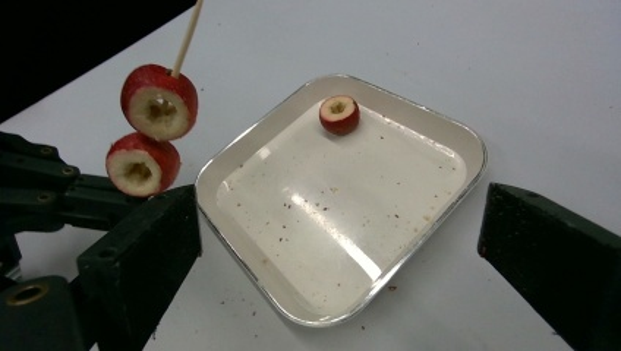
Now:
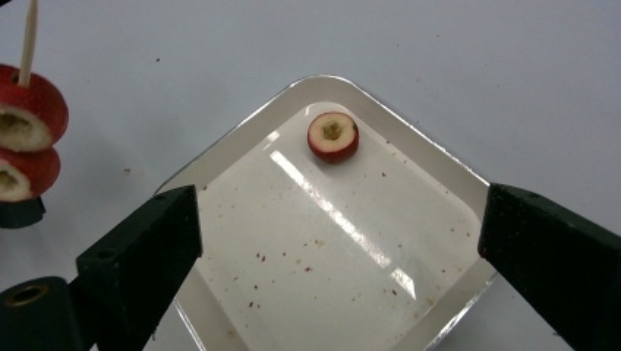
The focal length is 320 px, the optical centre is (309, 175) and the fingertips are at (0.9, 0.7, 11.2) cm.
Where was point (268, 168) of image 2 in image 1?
[290, 146]
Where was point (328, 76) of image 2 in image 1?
[334, 75]
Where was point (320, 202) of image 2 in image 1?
[332, 163]
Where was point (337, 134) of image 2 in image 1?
[341, 110]
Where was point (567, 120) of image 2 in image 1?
[528, 85]
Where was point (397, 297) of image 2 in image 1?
[399, 219]
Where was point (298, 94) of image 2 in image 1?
[311, 90]
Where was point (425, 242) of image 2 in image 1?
[419, 178]
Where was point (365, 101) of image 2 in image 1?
[364, 89]
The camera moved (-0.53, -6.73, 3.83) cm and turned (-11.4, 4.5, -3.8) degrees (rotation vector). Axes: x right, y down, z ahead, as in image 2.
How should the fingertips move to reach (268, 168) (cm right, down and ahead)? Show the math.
In image 1: (290, 146)
Lens distortion: small
Without the rotation = (290, 146) rotated by (11.4, -4.5, 3.8) degrees = (268, 77)
Parallax in y = 77 - 168 = -91 px
Pixels from centre = 77 - 175 = -98 px
Depth = (focal length × move down - pixels from centre × move ahead) / parallax = (320 × (-6.73) - (-98) × 3.83) / (-91) = (-2153.6 - (-375.34)) / (-91) = -1778.26 / (-91) = 19.5 cm
Right of the camera = (x - centre x) × depth / focal length = (268 - 309) × 19.5 / 320 = -2.5 cm
Down from the camera = (y - centre y) × depth / focal length = (168 - 175) × 19.5 / 320 = -0.4 cm
Offset = (right, down, depth) - fingertips = (-2.5, -0.4, 19.5) - (0.9, 0.7, 11.2) = (-3.4, -1.1, 8.3) cm
Between the fingers? no
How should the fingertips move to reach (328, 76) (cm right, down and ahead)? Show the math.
In image 1: (334, 75)
Lens distortion: small
Without the rotation = (334, 75) rotated by (11.4, -4.5, 3.8) degrees = (319, 1)
Parallax in y = 1 - 76 = -75 px
Pixels from centre = 1 - 175 = -174 px
Depth = (focal length × move down - pixels from centre × move ahead) / parallax = (320 × (-6.73) - (-174) × 3.83) / (-75) = (-2153.6 - (-666.42)) / (-75) = -1487.18 / (-75) = 19.8 cm
Right of the camera = (x - centre x) × depth / focal length = (328 - 309) × 19.8 / 320 = 1.2 cm
Down from the camera = (y - centre y) × depth / focal length = (76 - 175) × 19.8 / 320 = -6.1 cm
Offset = (right, down, depth) - fingertips = (1.2, -6.1, 19.8) - (0.9, 0.7, 11.2) = (0.3, -6.8, 8.6) cm
Between the fingers? no
